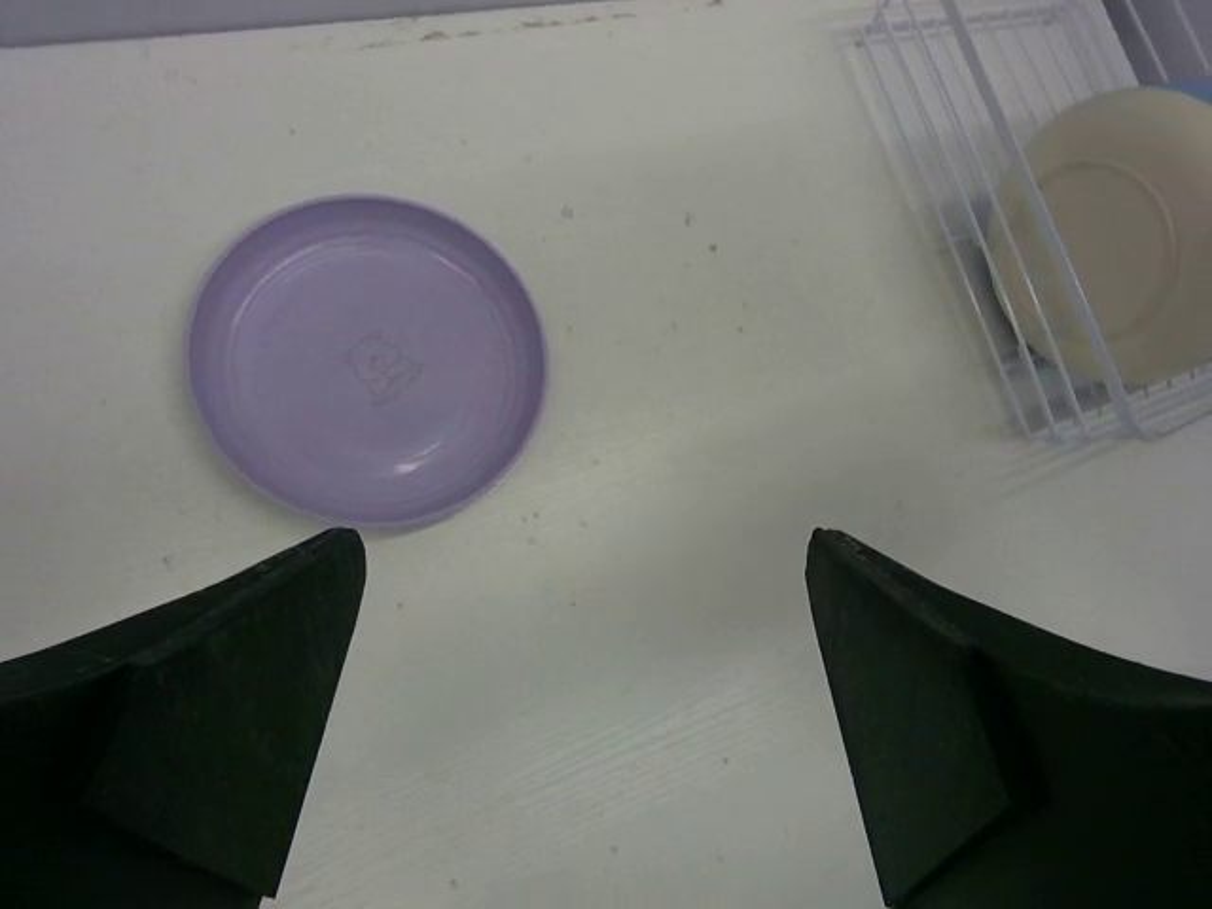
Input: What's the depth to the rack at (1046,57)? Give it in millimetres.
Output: 694
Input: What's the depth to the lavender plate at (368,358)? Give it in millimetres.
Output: 436
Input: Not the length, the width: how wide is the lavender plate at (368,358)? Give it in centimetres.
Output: 19.7
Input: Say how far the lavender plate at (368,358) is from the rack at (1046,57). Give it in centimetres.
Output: 69.4
